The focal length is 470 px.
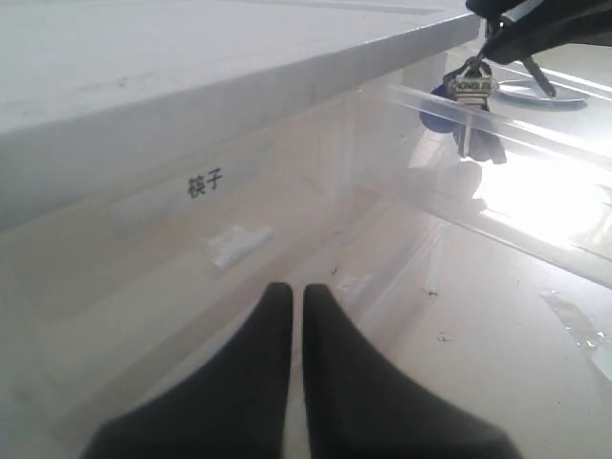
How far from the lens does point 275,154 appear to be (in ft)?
0.473

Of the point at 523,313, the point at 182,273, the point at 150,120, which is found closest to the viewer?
the point at 150,120

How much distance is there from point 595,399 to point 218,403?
342 millimetres

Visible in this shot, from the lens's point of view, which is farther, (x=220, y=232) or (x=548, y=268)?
(x=548, y=268)

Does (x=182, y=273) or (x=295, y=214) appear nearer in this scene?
(x=182, y=273)

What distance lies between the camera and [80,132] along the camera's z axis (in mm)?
78

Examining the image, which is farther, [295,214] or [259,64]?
[295,214]

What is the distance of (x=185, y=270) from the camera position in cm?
12.3

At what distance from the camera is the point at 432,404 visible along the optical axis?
0.066 metres

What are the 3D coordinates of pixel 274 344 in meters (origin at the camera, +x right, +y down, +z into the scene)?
(-0.005, 0.024, 0.085)

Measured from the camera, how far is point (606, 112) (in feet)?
2.972

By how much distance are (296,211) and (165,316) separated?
0.203ft

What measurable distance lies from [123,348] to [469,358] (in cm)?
29.9

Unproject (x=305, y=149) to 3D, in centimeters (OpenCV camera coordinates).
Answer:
(0.0, -2.0, 16.1)

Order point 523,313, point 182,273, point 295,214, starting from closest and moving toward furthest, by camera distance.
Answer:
point 182,273 < point 295,214 < point 523,313

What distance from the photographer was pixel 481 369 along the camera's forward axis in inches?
13.39

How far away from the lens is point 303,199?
0.554 feet

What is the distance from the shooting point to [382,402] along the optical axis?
6.5cm

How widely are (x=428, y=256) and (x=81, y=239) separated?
1.006 feet

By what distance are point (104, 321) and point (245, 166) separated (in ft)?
0.171

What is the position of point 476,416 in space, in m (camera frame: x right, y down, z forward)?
(0.110, 0.133, 0.304)

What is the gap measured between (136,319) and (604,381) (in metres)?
0.343

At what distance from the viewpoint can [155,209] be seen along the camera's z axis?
0.105m
